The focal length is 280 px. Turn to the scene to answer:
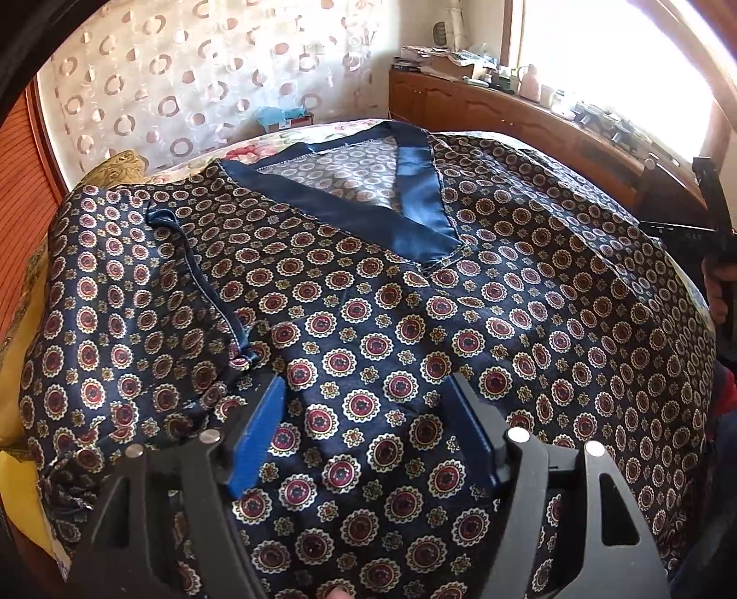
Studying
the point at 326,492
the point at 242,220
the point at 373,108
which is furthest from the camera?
the point at 373,108

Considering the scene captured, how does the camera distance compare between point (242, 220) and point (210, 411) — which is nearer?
point (210, 411)

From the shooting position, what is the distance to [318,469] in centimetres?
9.5

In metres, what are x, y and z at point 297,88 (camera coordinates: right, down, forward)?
(-0.460, -1.461, 1.448)

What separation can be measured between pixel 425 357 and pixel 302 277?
82 millimetres

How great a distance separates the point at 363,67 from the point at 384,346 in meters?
2.186

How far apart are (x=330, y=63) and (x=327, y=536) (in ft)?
7.139

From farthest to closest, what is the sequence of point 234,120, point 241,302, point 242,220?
point 234,120
point 242,220
point 241,302

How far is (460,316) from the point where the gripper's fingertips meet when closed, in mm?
57

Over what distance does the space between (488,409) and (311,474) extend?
0.227 feet

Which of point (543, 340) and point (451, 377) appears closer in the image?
point (451, 377)

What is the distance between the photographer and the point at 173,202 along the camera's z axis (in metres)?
0.203

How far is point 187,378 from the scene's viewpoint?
0.114 m

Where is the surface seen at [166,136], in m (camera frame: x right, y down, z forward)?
(-1.269, -1.077, 1.222)

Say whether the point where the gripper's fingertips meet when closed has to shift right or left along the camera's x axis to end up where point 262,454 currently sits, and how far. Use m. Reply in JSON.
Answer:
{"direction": "left", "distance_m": 0.034}

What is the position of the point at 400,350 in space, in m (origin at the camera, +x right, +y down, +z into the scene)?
(0.016, 0.021, 0.130)

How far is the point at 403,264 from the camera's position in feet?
0.542

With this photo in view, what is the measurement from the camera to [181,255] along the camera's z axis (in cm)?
17.2

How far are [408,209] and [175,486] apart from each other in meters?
0.208

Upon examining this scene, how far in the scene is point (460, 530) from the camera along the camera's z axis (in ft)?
0.252

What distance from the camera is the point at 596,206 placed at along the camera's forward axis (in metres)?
0.214

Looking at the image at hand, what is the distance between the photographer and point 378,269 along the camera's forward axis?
163 millimetres

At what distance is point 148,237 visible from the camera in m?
0.169

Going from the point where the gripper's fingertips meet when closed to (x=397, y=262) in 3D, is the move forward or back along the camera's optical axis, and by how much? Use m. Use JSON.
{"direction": "forward", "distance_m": 0.036}

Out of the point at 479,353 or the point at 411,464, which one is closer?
the point at 411,464

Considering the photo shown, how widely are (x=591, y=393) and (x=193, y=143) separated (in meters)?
2.090

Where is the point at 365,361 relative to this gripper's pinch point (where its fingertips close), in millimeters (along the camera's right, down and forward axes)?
(0, -10, -4)
